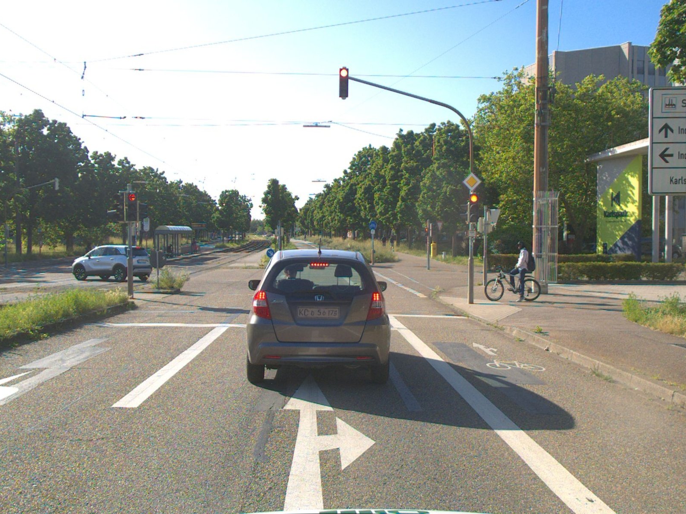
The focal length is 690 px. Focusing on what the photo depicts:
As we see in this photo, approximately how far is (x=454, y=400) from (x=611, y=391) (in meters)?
1.99

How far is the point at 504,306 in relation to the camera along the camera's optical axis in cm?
1934

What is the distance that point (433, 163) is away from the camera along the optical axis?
67.1 m

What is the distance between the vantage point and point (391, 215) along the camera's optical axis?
77954 mm

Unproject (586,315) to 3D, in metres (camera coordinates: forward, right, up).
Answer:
(16.26, 5.70, -1.32)

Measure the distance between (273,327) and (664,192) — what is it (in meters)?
8.05

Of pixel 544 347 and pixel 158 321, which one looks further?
pixel 158 321

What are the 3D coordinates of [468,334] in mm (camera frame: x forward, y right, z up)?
(13222, 2386, -1417)

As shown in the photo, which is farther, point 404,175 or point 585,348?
point 404,175

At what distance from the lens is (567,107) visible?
59.3m

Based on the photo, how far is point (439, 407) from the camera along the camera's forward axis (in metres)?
6.84

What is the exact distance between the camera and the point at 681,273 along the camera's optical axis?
3453 centimetres

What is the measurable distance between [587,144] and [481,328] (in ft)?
145

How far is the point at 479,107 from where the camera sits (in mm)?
61887

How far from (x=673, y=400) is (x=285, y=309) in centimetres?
434

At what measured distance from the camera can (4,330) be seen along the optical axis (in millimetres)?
10696

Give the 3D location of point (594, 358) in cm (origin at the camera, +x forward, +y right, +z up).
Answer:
(981, 356, -137)

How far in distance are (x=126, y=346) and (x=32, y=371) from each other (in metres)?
2.34

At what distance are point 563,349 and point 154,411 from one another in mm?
6902

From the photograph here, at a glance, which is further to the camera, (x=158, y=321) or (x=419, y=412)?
(x=158, y=321)

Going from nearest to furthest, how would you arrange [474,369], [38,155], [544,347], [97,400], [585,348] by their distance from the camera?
[97,400] → [474,369] → [585,348] → [544,347] → [38,155]

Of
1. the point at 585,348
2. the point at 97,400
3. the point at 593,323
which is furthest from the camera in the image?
the point at 593,323

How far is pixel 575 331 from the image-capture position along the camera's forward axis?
12.7 metres
